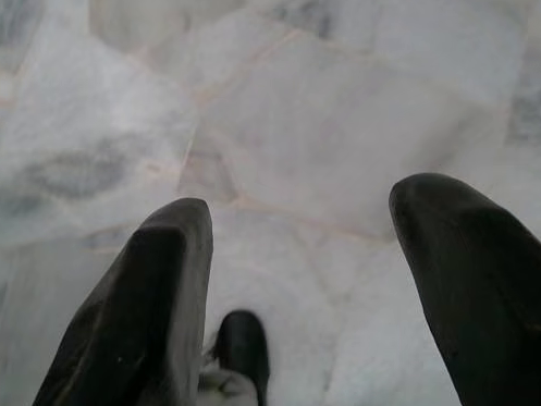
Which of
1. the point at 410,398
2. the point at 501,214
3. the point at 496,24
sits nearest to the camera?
the point at 501,214

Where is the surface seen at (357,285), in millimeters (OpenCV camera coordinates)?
(125, 118, 641)

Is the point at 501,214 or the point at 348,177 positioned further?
the point at 348,177

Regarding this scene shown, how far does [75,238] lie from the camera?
0.682 meters

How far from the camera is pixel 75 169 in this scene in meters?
0.701

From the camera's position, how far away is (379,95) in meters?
0.692

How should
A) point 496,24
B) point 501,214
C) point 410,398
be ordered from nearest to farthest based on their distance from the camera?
point 501,214
point 410,398
point 496,24

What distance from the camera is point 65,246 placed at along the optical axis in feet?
2.236

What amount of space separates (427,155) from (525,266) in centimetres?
64.8

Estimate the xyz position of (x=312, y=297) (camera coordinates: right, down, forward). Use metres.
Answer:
(0.061, 0.136, 0.642)

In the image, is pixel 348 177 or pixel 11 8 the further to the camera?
pixel 11 8

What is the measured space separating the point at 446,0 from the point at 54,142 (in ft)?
2.284

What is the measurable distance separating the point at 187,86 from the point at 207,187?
17.2 cm

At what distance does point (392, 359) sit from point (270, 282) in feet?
0.654

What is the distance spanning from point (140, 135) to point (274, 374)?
41.8 cm

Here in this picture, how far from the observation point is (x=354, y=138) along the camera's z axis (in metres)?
0.680

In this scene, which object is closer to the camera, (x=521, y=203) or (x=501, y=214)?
(x=501, y=214)

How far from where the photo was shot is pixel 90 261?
2.212 ft

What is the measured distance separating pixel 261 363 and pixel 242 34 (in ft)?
1.679

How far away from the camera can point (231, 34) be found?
0.720 meters

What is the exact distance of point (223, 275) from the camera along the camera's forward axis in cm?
65.3

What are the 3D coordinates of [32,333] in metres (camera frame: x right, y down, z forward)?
(-0.367, 0.201, 0.666)

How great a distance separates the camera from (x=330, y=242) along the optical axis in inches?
25.69
